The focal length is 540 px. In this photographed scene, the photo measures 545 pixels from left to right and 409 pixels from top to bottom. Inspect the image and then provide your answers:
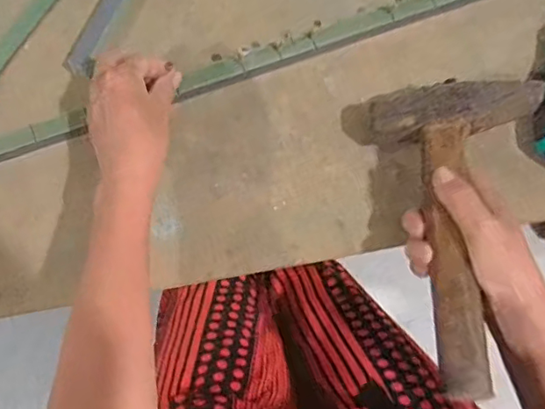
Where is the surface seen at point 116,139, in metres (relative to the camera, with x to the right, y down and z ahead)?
(-0.112, -0.046, 0.375)

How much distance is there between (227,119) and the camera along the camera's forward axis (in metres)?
0.474

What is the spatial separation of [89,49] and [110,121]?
0.128 metres

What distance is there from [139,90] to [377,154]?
0.687 feet

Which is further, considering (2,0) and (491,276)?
(2,0)

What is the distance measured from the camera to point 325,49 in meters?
0.488

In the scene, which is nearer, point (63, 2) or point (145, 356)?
point (145, 356)

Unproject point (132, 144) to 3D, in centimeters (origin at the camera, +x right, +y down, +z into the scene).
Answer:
(-10.0, -4.2, 37.3)

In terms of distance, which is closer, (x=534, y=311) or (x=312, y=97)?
(x=534, y=311)

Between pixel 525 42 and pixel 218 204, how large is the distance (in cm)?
31.2

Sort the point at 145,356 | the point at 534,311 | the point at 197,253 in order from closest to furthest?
1. the point at 145,356
2. the point at 534,311
3. the point at 197,253

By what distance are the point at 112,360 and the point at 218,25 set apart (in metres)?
0.327

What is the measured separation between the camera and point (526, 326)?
380 millimetres

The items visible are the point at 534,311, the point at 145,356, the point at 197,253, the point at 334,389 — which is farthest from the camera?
the point at 334,389

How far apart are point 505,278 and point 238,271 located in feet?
0.628

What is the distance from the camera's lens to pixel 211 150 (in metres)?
0.466

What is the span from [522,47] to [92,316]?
44.3 cm

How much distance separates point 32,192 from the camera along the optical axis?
1.422ft

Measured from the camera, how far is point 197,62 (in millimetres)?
491

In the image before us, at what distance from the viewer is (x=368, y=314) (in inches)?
21.61

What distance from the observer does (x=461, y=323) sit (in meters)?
0.380

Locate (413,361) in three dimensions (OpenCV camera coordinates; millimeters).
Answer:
(126, 144, 498)

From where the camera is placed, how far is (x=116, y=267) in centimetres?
34.0
